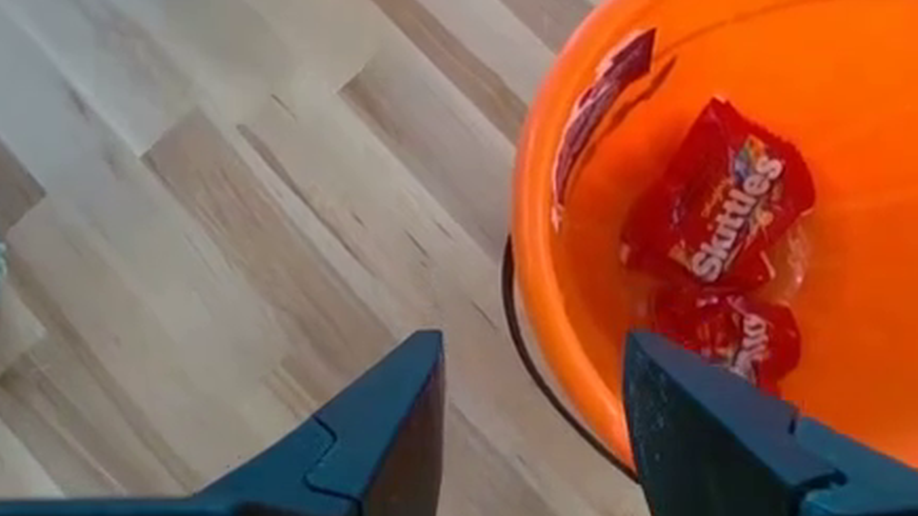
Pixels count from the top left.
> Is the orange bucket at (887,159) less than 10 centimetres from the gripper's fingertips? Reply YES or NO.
NO.
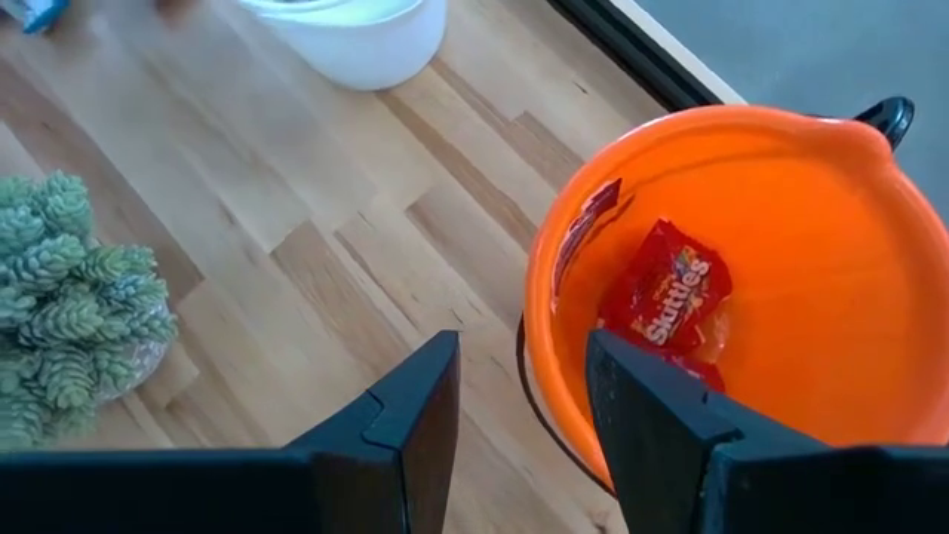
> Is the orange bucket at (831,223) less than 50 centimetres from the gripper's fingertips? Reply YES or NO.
YES.
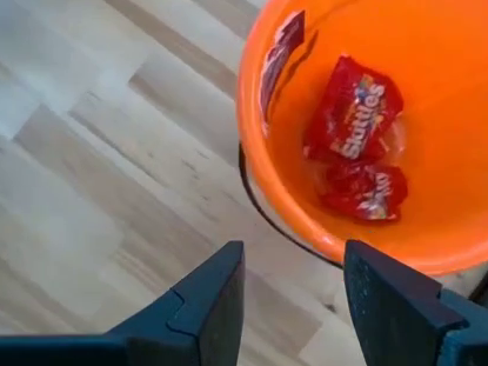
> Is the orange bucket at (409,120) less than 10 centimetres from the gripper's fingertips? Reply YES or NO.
NO.
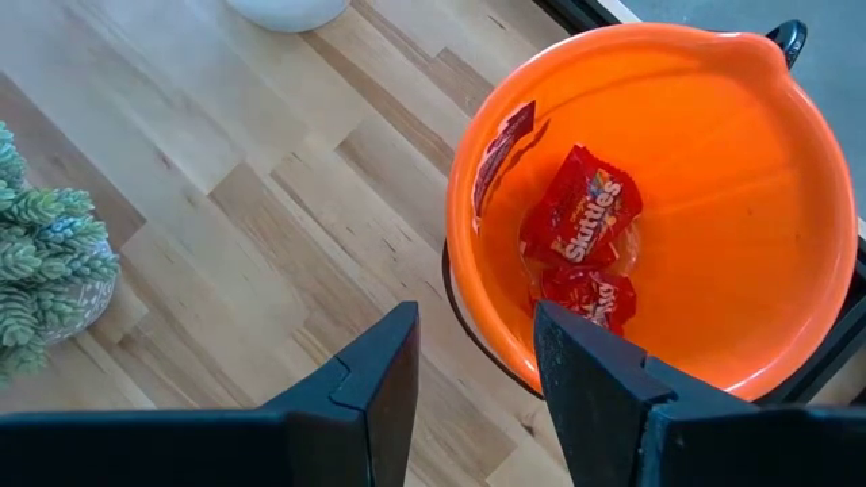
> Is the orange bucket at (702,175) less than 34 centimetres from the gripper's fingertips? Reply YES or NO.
YES.
